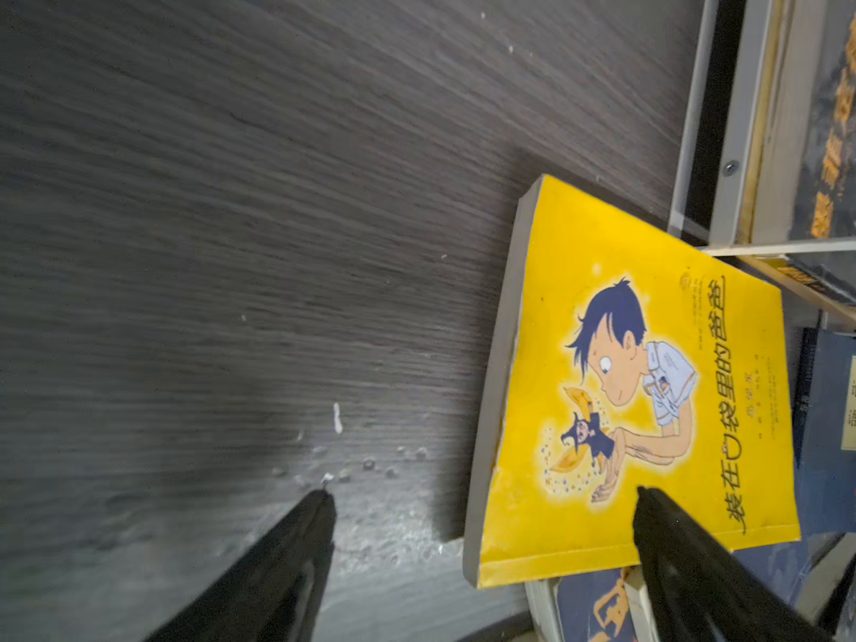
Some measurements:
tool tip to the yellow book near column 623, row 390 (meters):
0.103
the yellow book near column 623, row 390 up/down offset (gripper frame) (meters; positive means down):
0.022
